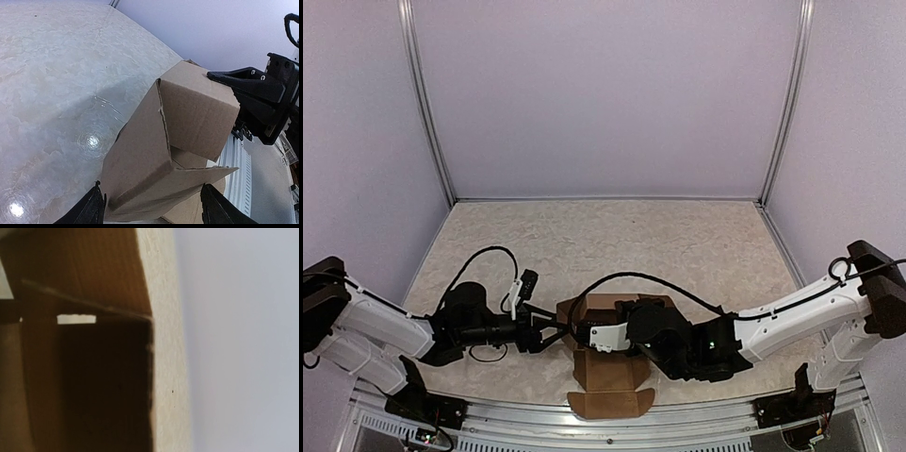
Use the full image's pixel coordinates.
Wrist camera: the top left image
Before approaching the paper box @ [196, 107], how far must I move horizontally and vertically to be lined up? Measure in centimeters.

right: 2.9 centimeters; up: 4.4 centimeters

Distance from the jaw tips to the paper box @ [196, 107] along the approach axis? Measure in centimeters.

3.3 centimeters

